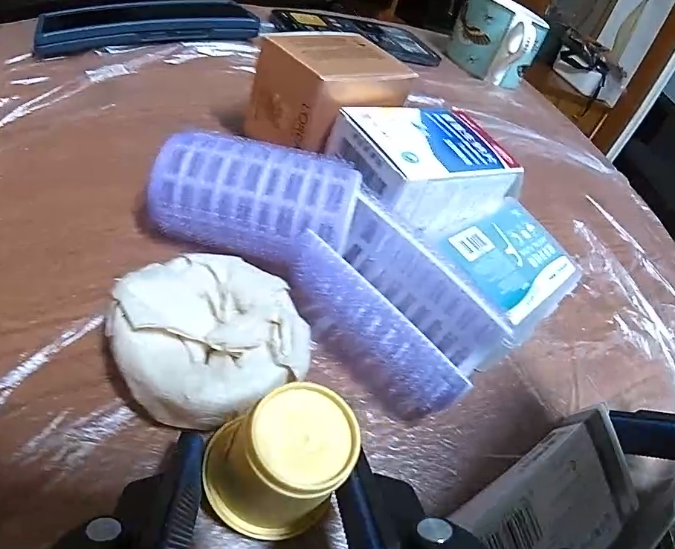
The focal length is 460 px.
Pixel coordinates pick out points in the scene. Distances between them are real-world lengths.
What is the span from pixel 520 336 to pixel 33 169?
214mm

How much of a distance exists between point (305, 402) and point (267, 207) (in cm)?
7.4

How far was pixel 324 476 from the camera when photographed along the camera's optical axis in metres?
0.09

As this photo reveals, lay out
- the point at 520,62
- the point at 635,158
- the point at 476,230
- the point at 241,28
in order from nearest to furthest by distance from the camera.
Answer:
1. the point at 476,230
2. the point at 241,28
3. the point at 520,62
4. the point at 635,158

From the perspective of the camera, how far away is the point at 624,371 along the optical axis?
0.21 metres

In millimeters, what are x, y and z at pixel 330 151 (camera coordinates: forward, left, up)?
(182, 2, 50)

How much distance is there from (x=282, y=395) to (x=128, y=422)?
0.186ft

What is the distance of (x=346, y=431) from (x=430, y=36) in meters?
0.46

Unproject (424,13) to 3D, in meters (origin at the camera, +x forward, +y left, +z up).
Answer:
(1.442, -0.341, 0.942)

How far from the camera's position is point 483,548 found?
68 millimetres

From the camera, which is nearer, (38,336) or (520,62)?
(38,336)

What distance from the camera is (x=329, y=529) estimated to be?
0.383ft

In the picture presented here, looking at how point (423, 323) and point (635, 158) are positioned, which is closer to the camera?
point (423, 323)

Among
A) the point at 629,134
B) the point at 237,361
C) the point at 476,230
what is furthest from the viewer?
the point at 629,134

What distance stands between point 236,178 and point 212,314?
52 mm

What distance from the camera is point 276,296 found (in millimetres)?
134

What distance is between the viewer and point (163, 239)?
0.16m

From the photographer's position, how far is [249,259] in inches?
6.51

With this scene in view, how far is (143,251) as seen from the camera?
6.18 inches

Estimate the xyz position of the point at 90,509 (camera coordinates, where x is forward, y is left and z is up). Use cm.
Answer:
(9.7, 6.5, -6.2)

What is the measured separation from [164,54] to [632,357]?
13.12 inches

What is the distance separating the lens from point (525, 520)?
118 millimetres

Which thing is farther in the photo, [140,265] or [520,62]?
[520,62]
